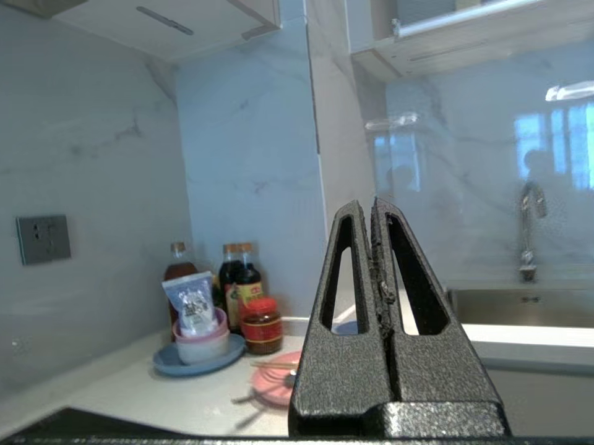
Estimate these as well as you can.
(1) Along the viewing direction, how far away is the point at (26, 233)? Tell me briefly.
Solution: Estimated at 0.783 m.
(2) Give the depth of the point at (223, 374) relative to the camera. Answer in a sentence.
Solution: The depth is 0.823 m.
(3) How much is the distance from the point at (177, 392) to the point at (65, 299)? Tell me briefly.
Solution: roughly 0.300 m
(4) Would you say the point at (65, 299) lies more than 1 m from where the camera is?
Solution: No.
(5) In three-dimensional space, how far apart are the point at (223, 374) and the point at (26, 233)? Answer in a sentence.
Solution: My estimate is 0.456 m.
(6) Please report the distance between the lens and the point at (340, 135). Tell me briefly.
Solution: Close to 1.042 m.
(7) I want to know how far the point at (153, 292) is from the camera. Tell me briefly.
Solution: Looks like 1.029 m.
(8) camera to the point at (343, 76) distance pls
Answer in a sentence.
Solution: The point at (343, 76) sits about 1.088 m away.
